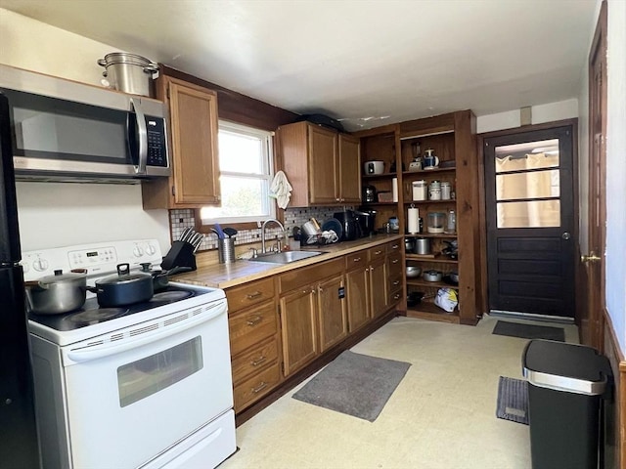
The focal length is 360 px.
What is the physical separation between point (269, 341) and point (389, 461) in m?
0.94

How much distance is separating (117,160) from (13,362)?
1043 millimetres

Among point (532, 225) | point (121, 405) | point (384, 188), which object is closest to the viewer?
point (121, 405)

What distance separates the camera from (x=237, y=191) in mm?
3002

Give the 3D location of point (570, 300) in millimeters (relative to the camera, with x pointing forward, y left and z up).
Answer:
(3689, -2652, -679)

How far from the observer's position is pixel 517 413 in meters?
2.13

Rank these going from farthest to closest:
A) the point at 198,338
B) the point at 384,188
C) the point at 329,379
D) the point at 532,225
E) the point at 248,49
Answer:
the point at 384,188
the point at 532,225
the point at 329,379
the point at 248,49
the point at 198,338

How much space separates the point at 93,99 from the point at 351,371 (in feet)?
7.87

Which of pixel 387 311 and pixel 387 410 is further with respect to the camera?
pixel 387 311

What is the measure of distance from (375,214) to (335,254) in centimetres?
172

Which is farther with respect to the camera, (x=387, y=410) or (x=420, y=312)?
(x=420, y=312)

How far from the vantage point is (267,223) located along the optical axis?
3.19m

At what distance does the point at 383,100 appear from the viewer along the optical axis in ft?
10.6

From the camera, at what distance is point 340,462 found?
5.87 ft

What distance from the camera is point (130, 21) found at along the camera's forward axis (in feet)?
5.90

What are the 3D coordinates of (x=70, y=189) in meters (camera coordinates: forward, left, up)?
(1.91, 1.29, 0.24)

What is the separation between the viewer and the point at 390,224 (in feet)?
14.5

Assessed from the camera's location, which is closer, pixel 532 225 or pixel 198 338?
pixel 198 338

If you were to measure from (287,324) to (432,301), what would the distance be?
2509mm

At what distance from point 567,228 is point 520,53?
6.87 ft

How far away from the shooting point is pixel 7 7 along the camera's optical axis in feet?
5.40

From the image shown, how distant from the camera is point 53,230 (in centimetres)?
183

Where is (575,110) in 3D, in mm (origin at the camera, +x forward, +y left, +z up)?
(3480, -2549, 1201)
